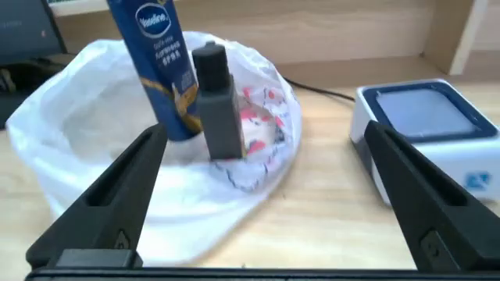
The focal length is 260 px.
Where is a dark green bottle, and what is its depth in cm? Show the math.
Location: (216, 105)
Edges: (197, 105), (236, 98)
Apparent span = √((236 − 197)² + (105 − 98)²) = 40 px
Actual span ≈ 3.8 cm
Distance from the camera = focal length × actual span / apparent span = 260 × 3.8 / 40 = 24.7 cm
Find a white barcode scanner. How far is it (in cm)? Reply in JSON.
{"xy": [426, 133], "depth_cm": 22.8}
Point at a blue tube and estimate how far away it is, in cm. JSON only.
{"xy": [160, 63], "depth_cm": 26.6}
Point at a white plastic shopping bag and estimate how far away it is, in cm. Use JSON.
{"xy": [93, 140], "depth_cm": 31.2}
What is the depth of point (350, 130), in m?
0.320
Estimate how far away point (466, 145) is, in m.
0.212
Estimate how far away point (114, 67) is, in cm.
32.2
